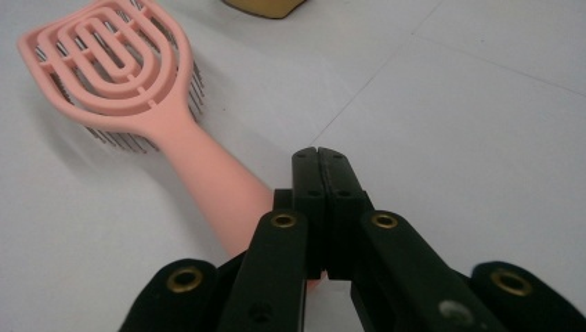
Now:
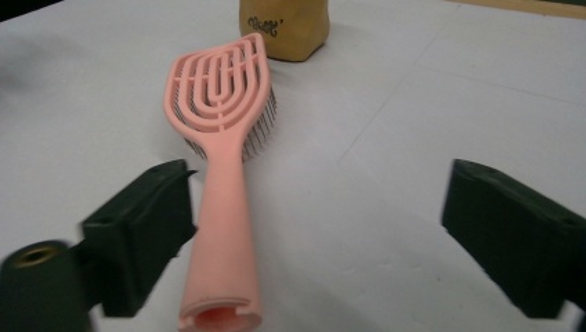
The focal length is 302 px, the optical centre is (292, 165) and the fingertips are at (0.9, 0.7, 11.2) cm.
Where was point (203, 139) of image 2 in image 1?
[133, 122]
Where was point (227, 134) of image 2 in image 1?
[164, 109]
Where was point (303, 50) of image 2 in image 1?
[282, 4]
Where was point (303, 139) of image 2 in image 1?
[265, 118]
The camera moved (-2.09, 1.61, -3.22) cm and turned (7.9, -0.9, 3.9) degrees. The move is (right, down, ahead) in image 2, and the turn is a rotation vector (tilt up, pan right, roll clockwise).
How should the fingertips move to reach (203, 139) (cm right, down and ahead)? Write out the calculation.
Match in image 1: (133, 122)
Lens distortion: small
Corrected for the turn = (133, 122) rotated by (-7.9, 0.9, -3.9) degrees = (139, 175)
Disparity in x = 139 - 203 = -64 px
Pixels from centre = 139 - 292 = -153 px
Depth = (focal length * move right - pixels from centre * move ahead) / disparity = (302 * (-2.09) - (-153) * (-3.22)) / (-64) = (-631.18 - 492.66) / (-64) = -1123.84 / (-64) = 17.6 cm
Right of the camera = (x - centre x) * depth / focal length = (203 - 292) * 17.6 / 302 = -5.2 cm
Down from the camera = (y - centre y) * depth / focal length = (139 - 165) * 17.6 / 302 = -1.5 cm
Offset = (right, down, depth) - fingertips = (-5.2, -1.5, 17.6) - (0.9, 0.7, 11.2) = (-6.1, -2.2, 6.4) cm
Would the fingertips close on that exact spot? no
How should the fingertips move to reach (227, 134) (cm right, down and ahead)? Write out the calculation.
Match in image 1: (164, 109)
Lens distortion: small
Corrected for the turn = (164, 109) rotated by (-7.9, 0.9, -3.9) degrees = (169, 160)
Disparity in x = 169 - 227 = -58 px
Pixels from centre = 169 - 292 = -123 px
Depth = (focal length * move right - pixels from centre * move ahead) / disparity = (302 * (-2.09) - (-123) * (-3.22)) / (-58) = (-631.18 - 396.06) / (-58) = -1027.24 / (-58) = 17.7 cm
Right of the camera = (x - centre x) * depth / focal length = (227 - 292) * 17.7 / 302 = -3.8 cm
Down from the camera = (y - centre y) * depth / focal length = (134 - 165) * 17.7 / 302 = -1.8 cm
Offset = (right, down, depth) - fingertips = (-3.8, -1.8, 17.7) - (0.9, 0.7, 11.2) = (-4.7, -2.5, 6.5) cm
Would the fingertips close on that exact spot? no
